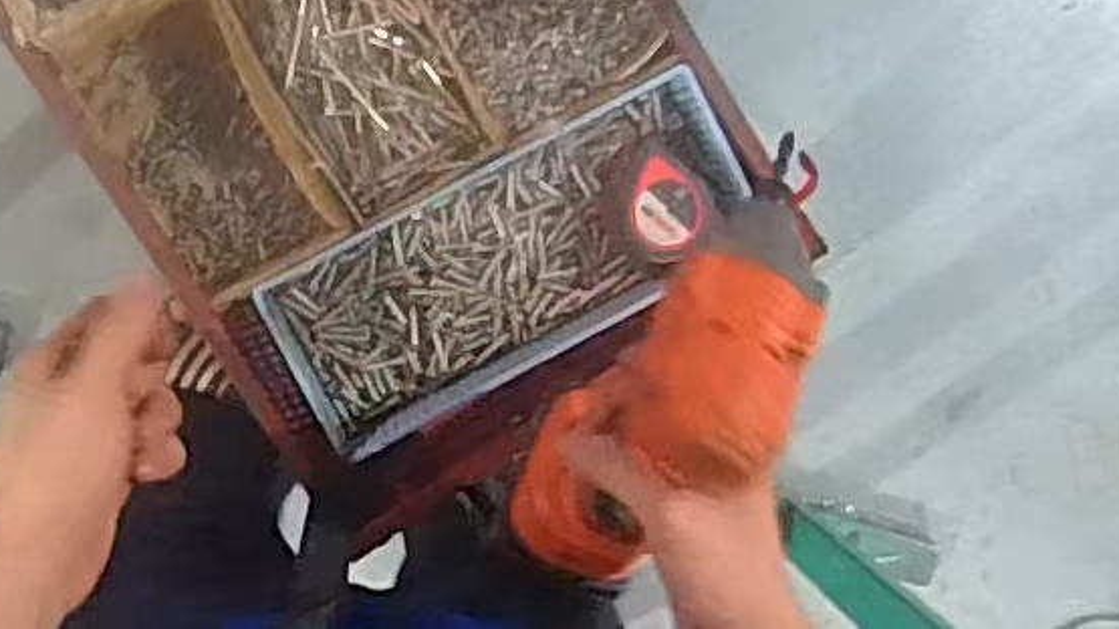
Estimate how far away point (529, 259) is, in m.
0.692
